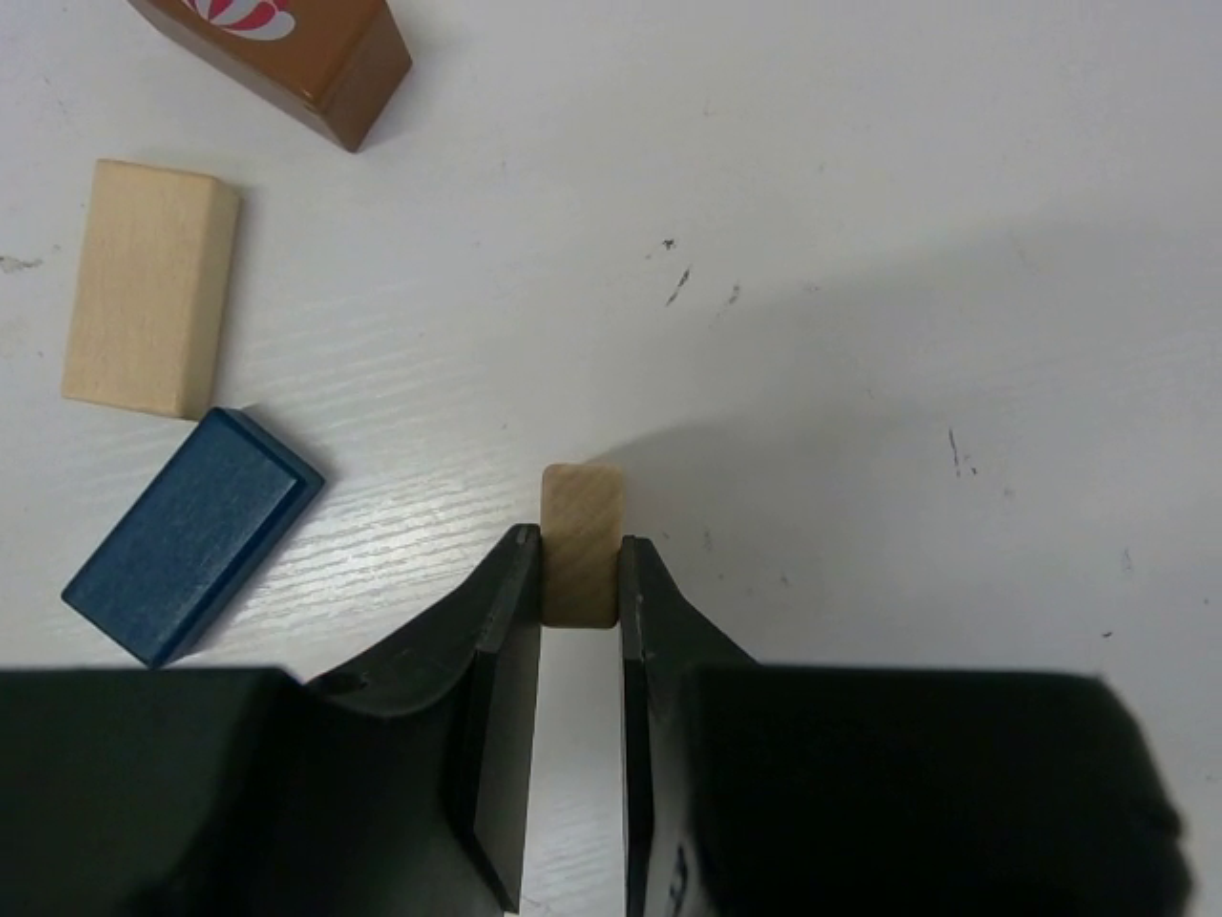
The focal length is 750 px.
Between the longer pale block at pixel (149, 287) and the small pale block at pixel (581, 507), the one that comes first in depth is the small pale block.
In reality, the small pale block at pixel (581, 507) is 1.4 cm wide.
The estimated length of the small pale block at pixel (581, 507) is 3.0 cm.
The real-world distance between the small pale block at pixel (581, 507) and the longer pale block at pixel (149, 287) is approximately 12.4 cm.
